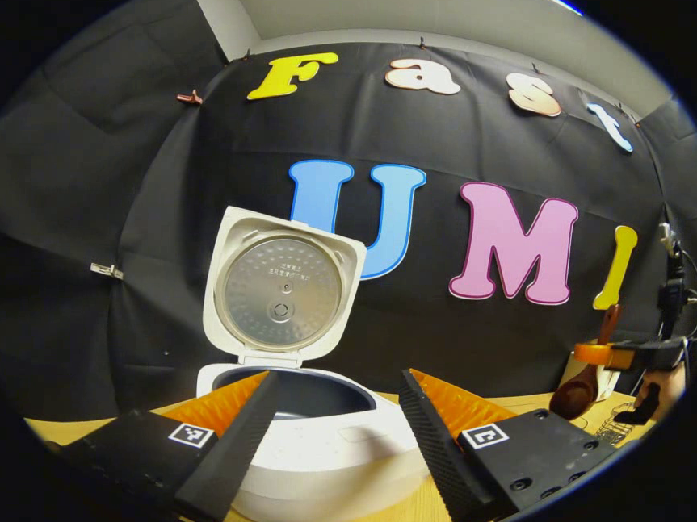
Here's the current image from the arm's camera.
The distance from the camera to point (233, 328) is 36.2 cm.
Point (530, 147) lies at roughly 53.1 cm from the camera.
In camera coordinates, point (322, 249) has a depth of 42.5 cm.
From the lens, point (183, 347) is about 61.4 cm away.
